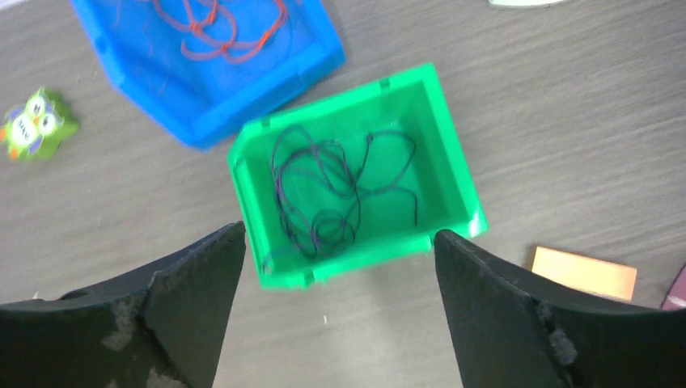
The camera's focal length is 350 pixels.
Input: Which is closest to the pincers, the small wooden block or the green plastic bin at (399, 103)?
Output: the green plastic bin
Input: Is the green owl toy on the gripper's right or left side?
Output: left
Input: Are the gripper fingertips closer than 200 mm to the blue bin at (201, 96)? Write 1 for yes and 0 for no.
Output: 0
